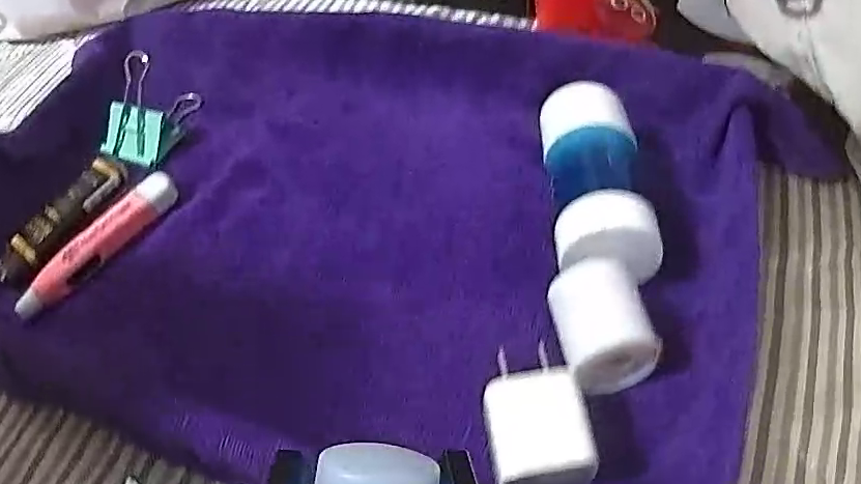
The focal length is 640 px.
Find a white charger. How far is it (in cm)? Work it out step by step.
Pixel: (540, 436)
Edges: (486, 431), (587, 414)
Apparent size = sqrt((587 - 486)^2 + (431 - 414)^2) = 102 px
Physical size ≈ 2.8 cm
Depth = focal length * physical size / apparent size = 640 * 2.8 / 102 = 17.6 cm
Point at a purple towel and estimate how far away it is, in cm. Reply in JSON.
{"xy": [349, 254], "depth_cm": 24.1}
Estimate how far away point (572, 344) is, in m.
0.179
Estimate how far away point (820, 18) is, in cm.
15.5
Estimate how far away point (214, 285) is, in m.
0.244
